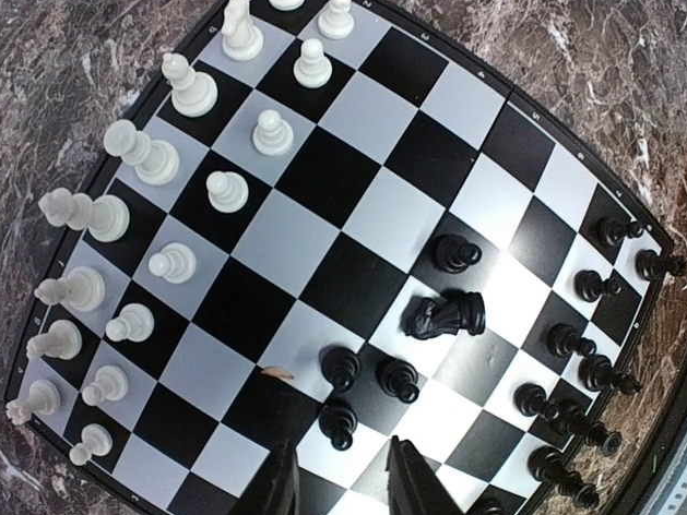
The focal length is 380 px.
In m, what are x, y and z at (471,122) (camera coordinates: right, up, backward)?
(0.057, 0.060, -0.153)

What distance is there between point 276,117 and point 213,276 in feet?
0.215

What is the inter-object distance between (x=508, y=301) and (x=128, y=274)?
163mm

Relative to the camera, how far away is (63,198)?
99 millimetres

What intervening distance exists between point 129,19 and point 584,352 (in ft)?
0.923

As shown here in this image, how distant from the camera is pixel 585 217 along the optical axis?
158 mm

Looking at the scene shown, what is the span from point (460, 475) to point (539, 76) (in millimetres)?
212

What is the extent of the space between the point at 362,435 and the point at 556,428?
0.098 meters

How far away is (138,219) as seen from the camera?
0.455 feet

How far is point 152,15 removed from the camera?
155 millimetres

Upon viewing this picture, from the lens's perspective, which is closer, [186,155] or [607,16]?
[186,155]

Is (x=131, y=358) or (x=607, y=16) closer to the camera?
(x=131, y=358)

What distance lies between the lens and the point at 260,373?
0.470 feet

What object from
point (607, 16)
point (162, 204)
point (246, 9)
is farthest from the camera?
point (607, 16)

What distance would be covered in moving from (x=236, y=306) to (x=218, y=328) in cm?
1.2

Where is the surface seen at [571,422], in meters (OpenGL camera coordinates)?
(0.110, -0.079, -0.145)

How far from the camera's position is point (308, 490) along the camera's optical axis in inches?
5.70

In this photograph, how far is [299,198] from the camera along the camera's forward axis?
0.476 feet

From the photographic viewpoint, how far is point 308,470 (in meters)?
0.145

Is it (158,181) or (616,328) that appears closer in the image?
(158,181)

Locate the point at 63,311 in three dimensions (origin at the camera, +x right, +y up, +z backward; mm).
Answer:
(-126, -24, -135)

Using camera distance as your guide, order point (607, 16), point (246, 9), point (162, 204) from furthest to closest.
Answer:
point (607, 16), point (162, 204), point (246, 9)

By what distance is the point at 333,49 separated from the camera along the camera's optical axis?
5.79 inches
